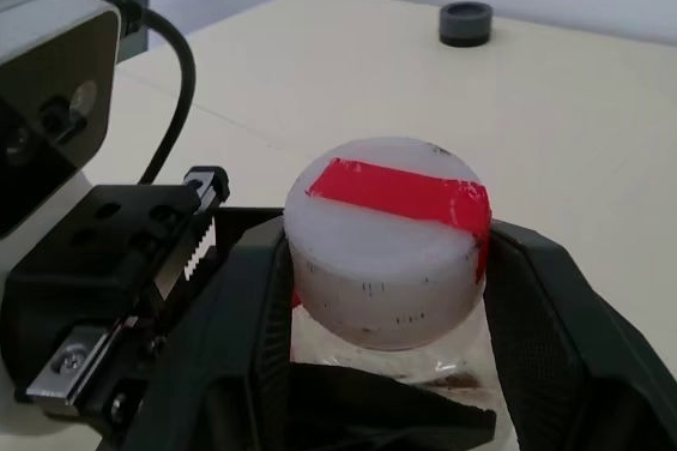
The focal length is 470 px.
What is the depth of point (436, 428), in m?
0.102
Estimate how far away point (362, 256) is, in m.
0.080
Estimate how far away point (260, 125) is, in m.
0.476
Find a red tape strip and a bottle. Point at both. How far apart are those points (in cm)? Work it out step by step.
Red tape strip: at (453, 203), depth ≈ 8.5 cm
Bottle: at (388, 216), depth ≈ 8.5 cm
Offset across the image ≈ 1.2 cm
Depth offset = 8.5 - 8.5 = 0.0 cm
Straight-line distance = √(offset across the image² + depth offset²) = √(1.2² + 0.0²) = 1.2 cm
